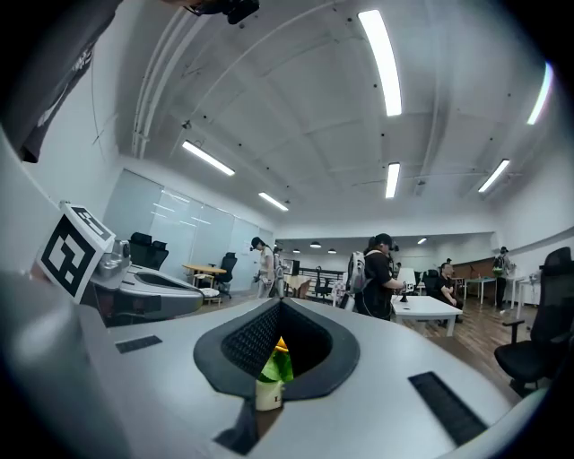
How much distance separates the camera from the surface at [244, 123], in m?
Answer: It's roughly 2.290 metres from the lens.
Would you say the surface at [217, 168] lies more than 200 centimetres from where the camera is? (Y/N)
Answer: Y
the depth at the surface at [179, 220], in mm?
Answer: It's 2774 millimetres away.
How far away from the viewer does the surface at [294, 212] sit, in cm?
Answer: The depth is 538.3 centimetres.
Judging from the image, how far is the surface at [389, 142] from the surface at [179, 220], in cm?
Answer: Estimated: 500.9 centimetres.
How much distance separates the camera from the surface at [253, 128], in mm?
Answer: About 2418 millimetres.
